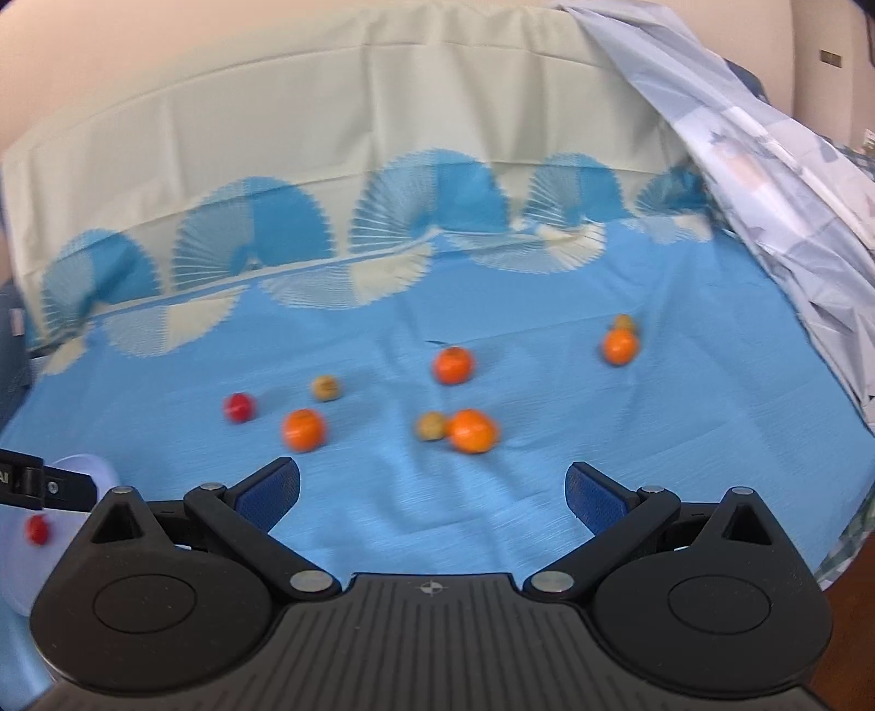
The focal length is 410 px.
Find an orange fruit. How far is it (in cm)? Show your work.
Pixel: (472, 433)
Edges: (454, 414), (489, 449)
Apparent size = √((489 − 454)² + (449 − 414)²) = 49 px
True size ≈ 4.0 cm
Depth = focal length × true size / apparent size = 410 × 4.0 / 49 = 33.5 cm
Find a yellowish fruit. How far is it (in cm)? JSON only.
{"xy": [432, 423], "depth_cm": 34.3}
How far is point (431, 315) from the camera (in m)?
0.490
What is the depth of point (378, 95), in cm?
52.5
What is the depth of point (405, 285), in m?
0.545
